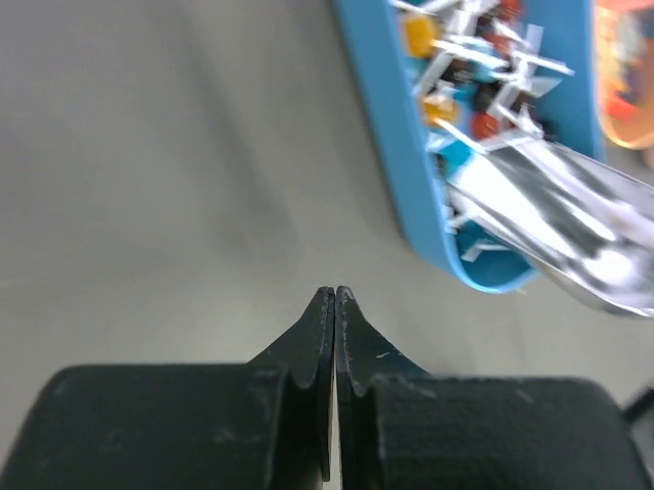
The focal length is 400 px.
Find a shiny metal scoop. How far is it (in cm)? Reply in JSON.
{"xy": [557, 206], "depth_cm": 18.3}
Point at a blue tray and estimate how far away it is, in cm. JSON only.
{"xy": [369, 20], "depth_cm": 14.9}
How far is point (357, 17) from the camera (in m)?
0.156
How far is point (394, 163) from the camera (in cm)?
17.6
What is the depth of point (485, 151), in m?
0.200
